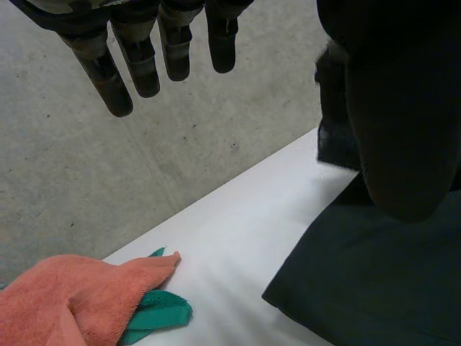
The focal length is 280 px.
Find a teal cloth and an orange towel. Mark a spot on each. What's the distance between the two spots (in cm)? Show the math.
Teal cloth: at (160, 310), depth ≈ 30.5 cm
Orange towel: at (73, 300), depth ≈ 31.0 cm
Difference across the image ≈ 9.9 cm
Depth difference = 31.0 − 30.5 = 0.5 cm
Total distance = √(difference across the image² + depth difference²) = √(9.9² + 0.5²) = 9.9 cm
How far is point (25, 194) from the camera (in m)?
0.559
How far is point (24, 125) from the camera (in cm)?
55.3
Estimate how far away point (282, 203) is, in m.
0.459
